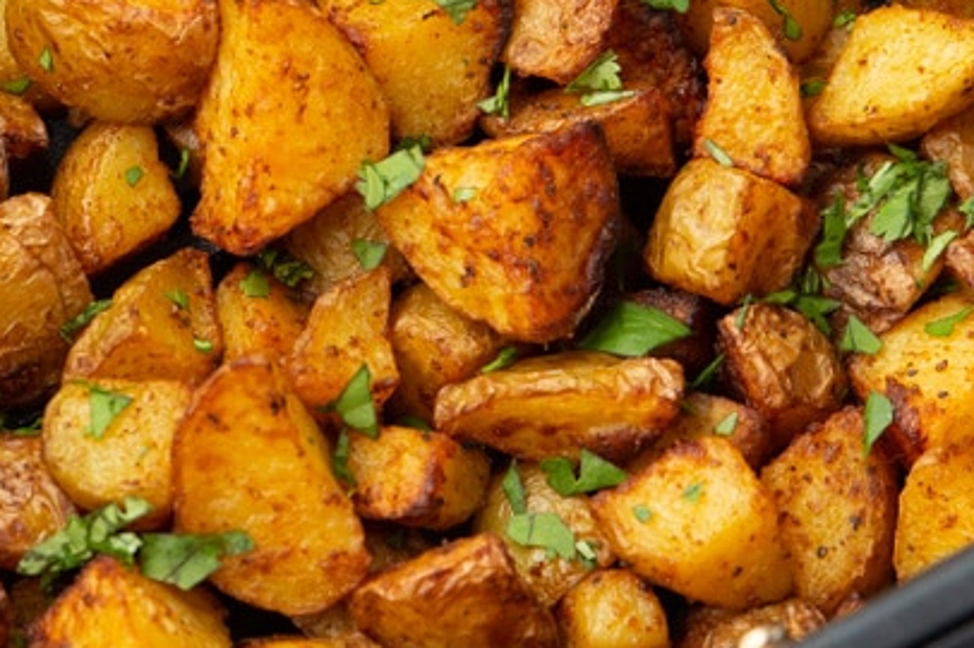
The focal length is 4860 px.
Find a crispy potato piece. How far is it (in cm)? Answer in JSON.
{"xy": [281, 121], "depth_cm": 58.4}
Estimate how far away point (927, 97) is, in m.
0.598
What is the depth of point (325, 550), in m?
0.573
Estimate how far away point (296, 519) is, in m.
0.571
